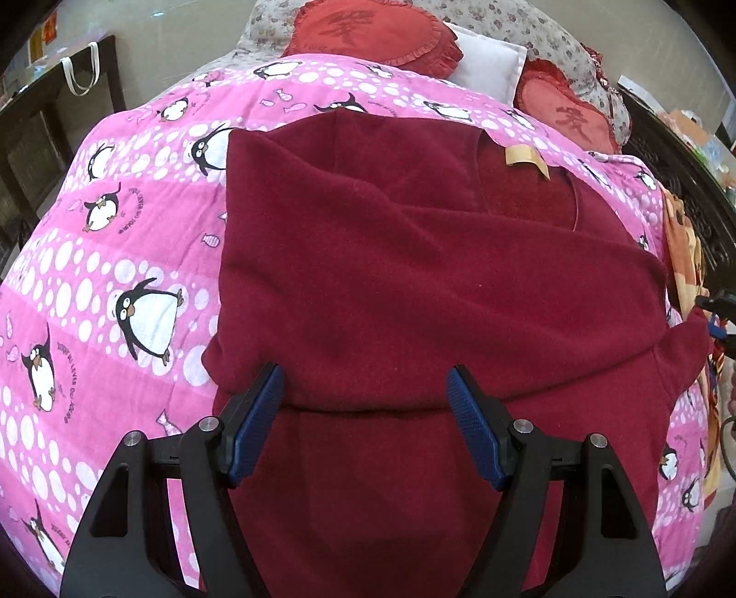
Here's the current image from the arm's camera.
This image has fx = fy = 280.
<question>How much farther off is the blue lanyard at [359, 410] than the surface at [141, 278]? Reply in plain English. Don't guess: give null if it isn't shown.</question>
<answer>null</answer>
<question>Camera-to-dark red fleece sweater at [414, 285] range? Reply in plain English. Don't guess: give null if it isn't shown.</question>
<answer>It's 13.7 centimeters away.</answer>
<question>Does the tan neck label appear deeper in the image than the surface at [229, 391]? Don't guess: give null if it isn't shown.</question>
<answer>yep</answer>
